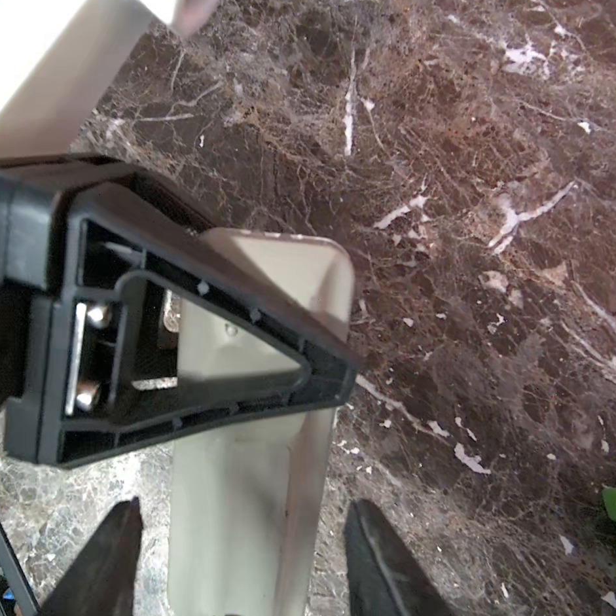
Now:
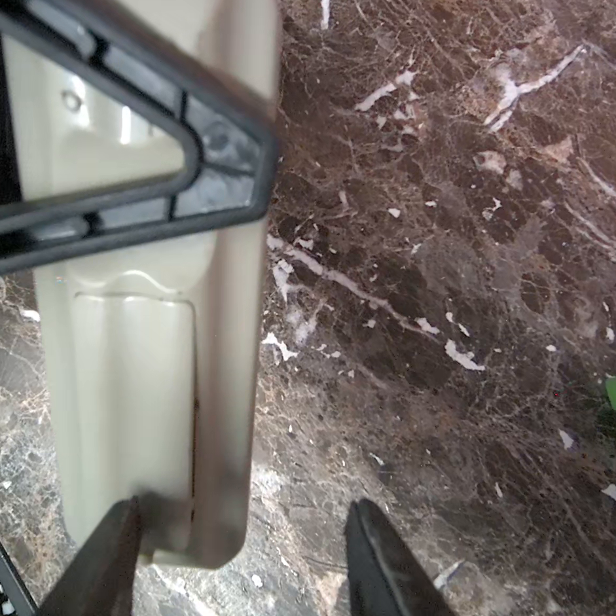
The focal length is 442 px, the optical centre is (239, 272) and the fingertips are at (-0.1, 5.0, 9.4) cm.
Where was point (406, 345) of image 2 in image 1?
[419, 446]
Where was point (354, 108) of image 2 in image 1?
[373, 226]
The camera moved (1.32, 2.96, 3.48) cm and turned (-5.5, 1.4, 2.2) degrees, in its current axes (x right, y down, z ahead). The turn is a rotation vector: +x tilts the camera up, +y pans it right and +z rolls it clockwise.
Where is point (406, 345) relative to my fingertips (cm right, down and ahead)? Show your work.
Same point in image 1: (419, 446)
Lens distortion: small, but non-square pixels can throw off triangulation
Depth ≈ 23.2 cm
Right of the camera ≈ 8.8 cm
Down from the camera ≈ 3.6 cm
From the fingertips = (right, down, depth) − fingertips = (8.8, 3.6, 23.2) − (-0.1, 5.0, 9.4) = (8.9, -1.4, 13.8) cm
Is that point where the fingertips would close? no
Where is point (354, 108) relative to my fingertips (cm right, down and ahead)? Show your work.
Same point in image 1: (373, 226)
Lens distortion: small, but non-square pixels can throw off triangulation
Depth ≈ 26.0 cm
Right of the camera ≈ 6.8 cm
Down from the camera ≈ -9.0 cm
From the fingertips = (right, down, depth) − fingertips = (6.8, -9.0, 26.0) − (-0.1, 5.0, 9.4) = (6.9, -14.0, 16.6) cm
Is that point where the fingertips would close? no
